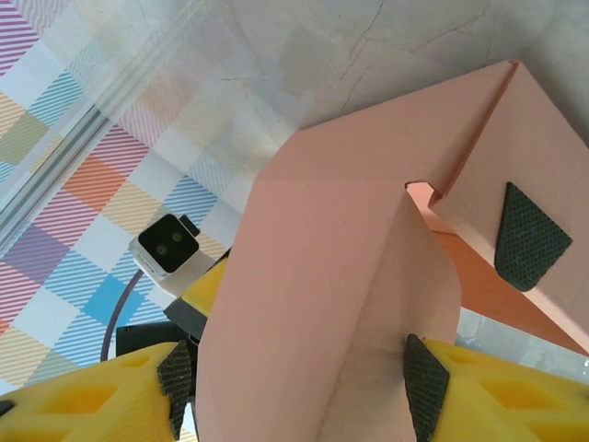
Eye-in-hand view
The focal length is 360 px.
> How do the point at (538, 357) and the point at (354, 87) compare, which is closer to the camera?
the point at (354, 87)
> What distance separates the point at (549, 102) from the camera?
about 9.6cm
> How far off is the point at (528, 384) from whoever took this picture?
about 6.7cm
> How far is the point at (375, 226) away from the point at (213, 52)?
about 15.1cm
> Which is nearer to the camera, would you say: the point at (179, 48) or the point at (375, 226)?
the point at (375, 226)
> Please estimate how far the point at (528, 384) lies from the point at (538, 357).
about 35.2cm
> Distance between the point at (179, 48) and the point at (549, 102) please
about 19.8cm
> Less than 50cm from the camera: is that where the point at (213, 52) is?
yes
